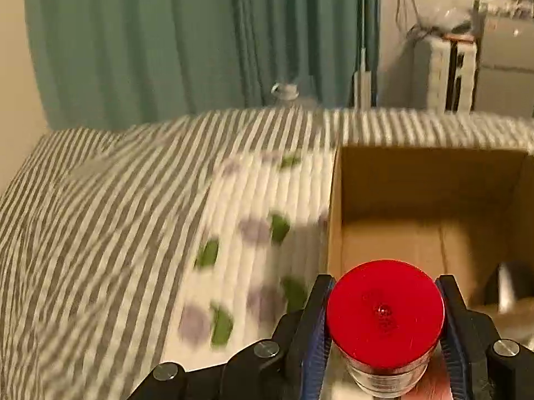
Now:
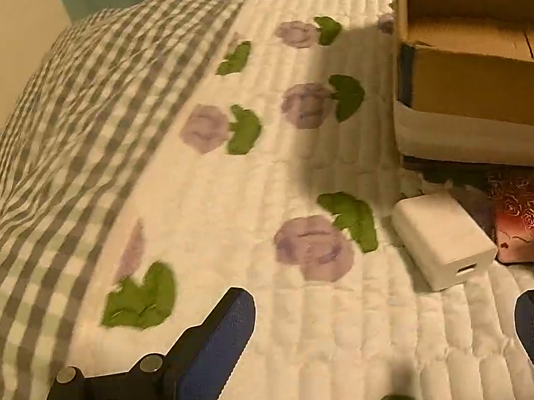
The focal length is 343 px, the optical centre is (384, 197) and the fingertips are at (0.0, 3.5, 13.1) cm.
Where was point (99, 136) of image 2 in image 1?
[115, 327]
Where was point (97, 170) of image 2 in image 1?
[120, 355]
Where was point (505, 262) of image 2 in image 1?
out of view
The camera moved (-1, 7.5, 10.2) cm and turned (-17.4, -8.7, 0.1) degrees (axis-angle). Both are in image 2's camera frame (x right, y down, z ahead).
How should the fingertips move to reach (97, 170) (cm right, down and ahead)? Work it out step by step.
In image 1: (120, 355)
Lens distortion: too large to triangulate
Depth by eye ~ 14.7 cm
Right of the camera ~ -16.7 cm
Down from the camera ~ -1.6 cm
Offset = (right, down, depth) - fingertips = (-16.7, -1.6, 14.7) - (0.0, 3.5, 13.1) = (-16.7, -5.1, 1.6) cm
Between the fingers? no
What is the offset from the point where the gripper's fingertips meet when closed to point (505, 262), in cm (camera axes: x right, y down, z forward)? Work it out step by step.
In image 1: out of view, so can't triangulate
Depth by eye ~ 18.8 cm
Right of the camera ~ 7.0 cm
Down from the camera ~ 3.8 cm
Offset = (right, down, depth) - fingertips = (7.0, 3.8, 18.8) - (0.0, 3.5, 13.1) = (7.0, 0.3, 5.7) cm
Between the fingers? no
